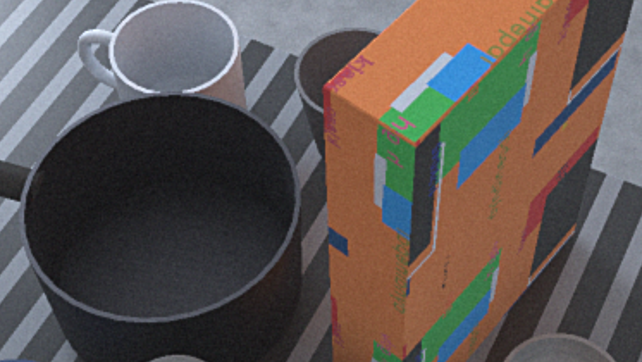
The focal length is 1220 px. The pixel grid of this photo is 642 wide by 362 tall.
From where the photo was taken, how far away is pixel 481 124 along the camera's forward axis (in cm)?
55.6

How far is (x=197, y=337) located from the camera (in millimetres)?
719

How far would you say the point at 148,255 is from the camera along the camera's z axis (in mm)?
830

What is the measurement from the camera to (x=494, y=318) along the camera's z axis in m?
0.781

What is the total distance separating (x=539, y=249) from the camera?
77.8 centimetres

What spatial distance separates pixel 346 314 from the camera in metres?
0.670

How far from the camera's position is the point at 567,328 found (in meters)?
0.793

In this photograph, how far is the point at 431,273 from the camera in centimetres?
61.7

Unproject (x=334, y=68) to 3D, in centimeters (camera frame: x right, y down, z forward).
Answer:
(1.0, -8.0, 86.9)

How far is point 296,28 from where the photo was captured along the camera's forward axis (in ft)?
7.074
